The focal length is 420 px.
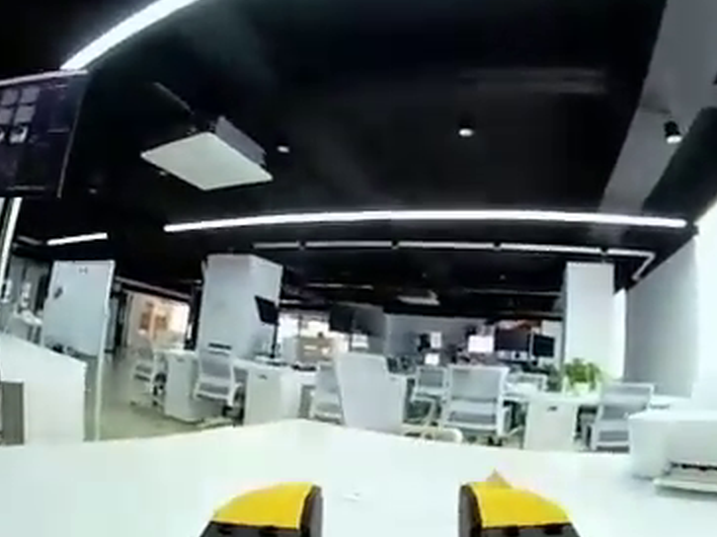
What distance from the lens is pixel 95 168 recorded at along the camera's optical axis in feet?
13.51

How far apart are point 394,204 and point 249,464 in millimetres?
4273

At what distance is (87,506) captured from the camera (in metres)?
0.37

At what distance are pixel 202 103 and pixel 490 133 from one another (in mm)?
2357

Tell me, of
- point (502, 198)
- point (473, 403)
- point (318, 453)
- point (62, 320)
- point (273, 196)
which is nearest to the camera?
point (318, 453)

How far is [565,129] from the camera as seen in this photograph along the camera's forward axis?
2830 mm

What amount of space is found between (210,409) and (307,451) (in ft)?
12.14

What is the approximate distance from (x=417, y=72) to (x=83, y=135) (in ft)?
10.74

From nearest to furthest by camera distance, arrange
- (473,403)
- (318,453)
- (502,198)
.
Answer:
(318,453)
(473,403)
(502,198)

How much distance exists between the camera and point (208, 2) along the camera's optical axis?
79.93 inches

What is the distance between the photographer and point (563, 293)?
17.679ft

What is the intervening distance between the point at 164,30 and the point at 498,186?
3344 mm

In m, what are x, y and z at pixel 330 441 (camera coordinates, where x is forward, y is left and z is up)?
(1.025, 0.078, -0.451)

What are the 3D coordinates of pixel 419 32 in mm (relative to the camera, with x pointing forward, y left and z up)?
(2196, -339, 1426)

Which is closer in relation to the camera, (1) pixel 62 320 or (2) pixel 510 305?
(1) pixel 62 320

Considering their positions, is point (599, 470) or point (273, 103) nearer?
point (599, 470)

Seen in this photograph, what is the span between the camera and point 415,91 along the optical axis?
9.102ft

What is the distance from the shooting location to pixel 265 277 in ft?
20.13

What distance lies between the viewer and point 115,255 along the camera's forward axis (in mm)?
5708

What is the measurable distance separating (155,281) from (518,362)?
548.5cm

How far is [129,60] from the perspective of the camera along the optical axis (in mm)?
2483

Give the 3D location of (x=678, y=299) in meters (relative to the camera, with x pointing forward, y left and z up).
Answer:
(3.936, -3.845, -0.303)

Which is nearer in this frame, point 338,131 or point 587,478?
point 587,478
